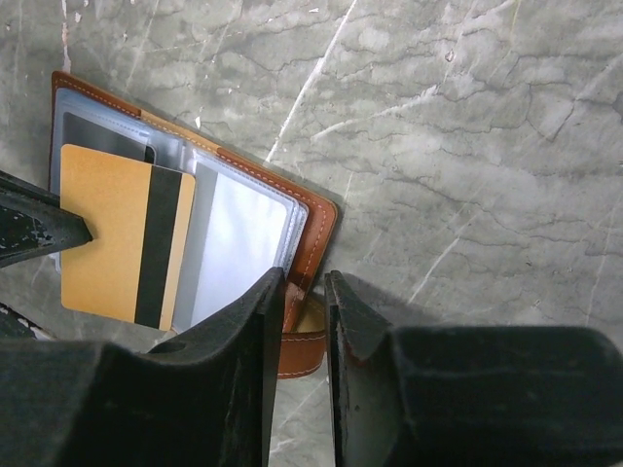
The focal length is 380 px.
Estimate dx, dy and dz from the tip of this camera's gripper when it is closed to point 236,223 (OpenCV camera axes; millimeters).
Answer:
(-31, -20, 10)

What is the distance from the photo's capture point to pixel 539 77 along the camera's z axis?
0.360ft

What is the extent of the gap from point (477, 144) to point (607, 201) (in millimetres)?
40

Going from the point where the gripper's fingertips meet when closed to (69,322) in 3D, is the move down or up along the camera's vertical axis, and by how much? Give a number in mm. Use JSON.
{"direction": "down", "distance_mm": 42}

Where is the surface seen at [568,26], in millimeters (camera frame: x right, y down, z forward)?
(69, -56, 105)

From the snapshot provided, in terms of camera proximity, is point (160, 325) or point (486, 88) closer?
point (486, 88)

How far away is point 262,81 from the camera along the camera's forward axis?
0.15 meters

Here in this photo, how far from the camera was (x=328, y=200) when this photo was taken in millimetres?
143

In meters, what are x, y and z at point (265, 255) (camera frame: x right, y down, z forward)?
(-0.022, 0.010, 0.157)

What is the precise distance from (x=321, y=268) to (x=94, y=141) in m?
0.12

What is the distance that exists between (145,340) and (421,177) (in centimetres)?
17.5

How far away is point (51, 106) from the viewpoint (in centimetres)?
19.8

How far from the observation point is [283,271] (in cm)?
15.3

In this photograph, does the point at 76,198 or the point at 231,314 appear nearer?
the point at 231,314

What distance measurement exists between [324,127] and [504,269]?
0.08 meters

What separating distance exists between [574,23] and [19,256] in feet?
0.71

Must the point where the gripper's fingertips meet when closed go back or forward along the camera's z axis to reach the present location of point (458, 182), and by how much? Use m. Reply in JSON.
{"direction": "back", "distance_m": 0.024}

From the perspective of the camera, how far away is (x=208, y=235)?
16.7 cm

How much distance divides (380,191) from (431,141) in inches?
0.96

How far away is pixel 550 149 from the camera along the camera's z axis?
113 millimetres

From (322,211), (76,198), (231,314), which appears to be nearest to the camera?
(231,314)

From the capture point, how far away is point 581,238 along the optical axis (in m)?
0.12

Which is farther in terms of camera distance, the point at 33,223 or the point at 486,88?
the point at 33,223

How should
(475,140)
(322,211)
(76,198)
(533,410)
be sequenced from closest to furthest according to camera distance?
1. (533,410)
2. (475,140)
3. (322,211)
4. (76,198)

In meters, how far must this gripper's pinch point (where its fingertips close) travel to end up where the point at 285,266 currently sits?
0.01

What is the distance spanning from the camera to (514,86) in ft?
0.37

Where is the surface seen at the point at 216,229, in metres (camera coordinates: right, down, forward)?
(-0.044, -0.001, 0.164)
